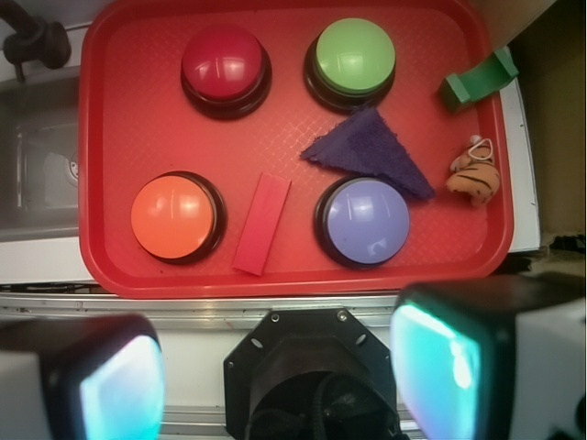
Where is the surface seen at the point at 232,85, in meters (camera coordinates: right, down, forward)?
(-0.041, -0.123, 0.266)

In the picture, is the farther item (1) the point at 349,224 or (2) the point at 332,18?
(2) the point at 332,18

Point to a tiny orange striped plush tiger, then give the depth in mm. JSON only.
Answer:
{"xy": [474, 174], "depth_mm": 251}

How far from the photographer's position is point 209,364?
0.285 meters

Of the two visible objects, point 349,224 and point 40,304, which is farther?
point 40,304

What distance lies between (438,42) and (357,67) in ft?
0.386

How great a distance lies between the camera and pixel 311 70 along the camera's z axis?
27.8 cm

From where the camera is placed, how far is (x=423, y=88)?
296 millimetres

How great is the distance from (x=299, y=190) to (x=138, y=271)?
174mm

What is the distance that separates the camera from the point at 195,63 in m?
0.264

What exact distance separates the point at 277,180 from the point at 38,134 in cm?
26.7

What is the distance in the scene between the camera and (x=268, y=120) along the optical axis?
292 mm

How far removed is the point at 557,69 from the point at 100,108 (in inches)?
18.08

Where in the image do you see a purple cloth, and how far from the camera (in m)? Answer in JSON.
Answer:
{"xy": [367, 152], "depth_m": 0.276}

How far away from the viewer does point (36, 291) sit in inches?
11.78

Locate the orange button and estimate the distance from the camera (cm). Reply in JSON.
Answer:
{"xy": [174, 216], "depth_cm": 26.0}

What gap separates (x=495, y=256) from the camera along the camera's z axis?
27.8 cm

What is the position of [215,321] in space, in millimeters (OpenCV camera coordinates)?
(-61, 92, 286)

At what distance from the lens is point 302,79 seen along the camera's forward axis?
29.4cm
